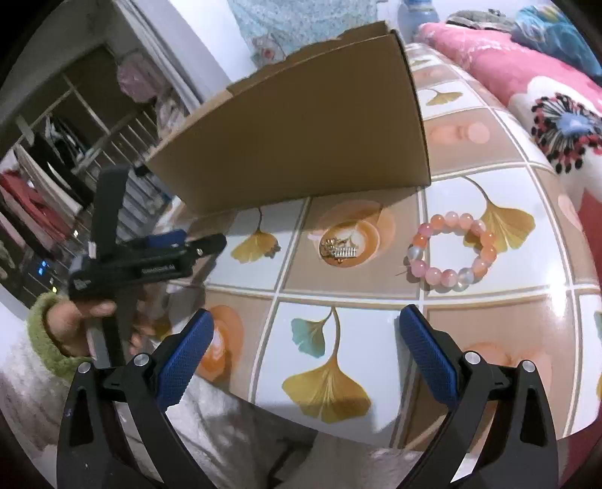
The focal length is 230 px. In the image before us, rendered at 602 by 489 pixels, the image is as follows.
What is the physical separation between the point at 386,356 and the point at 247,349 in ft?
0.306

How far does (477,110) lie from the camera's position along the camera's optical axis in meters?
0.158

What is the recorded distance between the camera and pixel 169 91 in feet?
4.791

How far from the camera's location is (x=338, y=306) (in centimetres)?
13.5

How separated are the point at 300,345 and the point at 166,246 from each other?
0.214 metres

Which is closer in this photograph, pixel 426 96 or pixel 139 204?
pixel 426 96

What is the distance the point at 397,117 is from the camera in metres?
0.114

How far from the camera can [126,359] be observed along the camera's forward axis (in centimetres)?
15.8

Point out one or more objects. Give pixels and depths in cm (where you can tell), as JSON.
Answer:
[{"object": "green-cuffed sleeve", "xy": [38, 332]}, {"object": "pink bead bracelet", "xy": [452, 256]}, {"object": "gold brooch", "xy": [341, 250], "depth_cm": 15.7}]

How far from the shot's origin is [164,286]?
0.244 meters

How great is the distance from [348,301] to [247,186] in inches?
5.85

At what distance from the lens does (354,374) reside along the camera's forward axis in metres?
0.107

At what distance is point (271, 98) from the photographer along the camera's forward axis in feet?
0.399

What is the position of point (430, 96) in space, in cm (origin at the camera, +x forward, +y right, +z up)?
(21.3, 15.3, 18.8)

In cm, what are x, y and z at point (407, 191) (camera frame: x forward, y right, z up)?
(15.9, 7.4, 4.2)

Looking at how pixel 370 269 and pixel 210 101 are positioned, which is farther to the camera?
pixel 210 101

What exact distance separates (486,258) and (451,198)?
0.055 meters

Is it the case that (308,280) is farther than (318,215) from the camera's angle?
No
